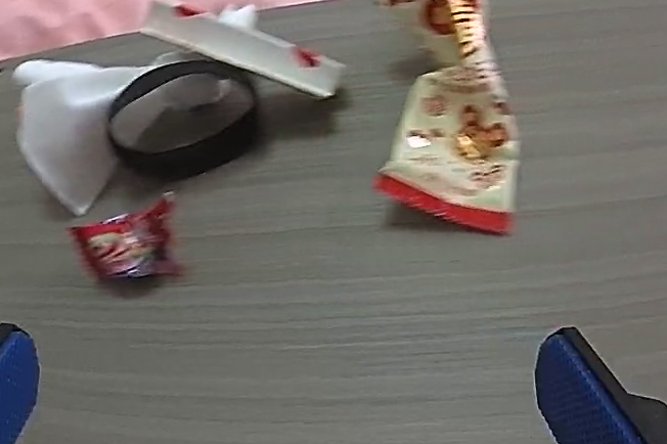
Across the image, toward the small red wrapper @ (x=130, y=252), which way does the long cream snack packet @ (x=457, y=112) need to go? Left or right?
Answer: left
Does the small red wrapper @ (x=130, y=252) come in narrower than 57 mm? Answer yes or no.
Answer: Yes.
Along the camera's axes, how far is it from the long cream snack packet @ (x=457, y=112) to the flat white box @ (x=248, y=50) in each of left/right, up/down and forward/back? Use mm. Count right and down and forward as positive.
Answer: [-80, -27, 24]
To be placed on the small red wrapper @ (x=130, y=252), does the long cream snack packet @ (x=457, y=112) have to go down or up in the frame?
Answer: down
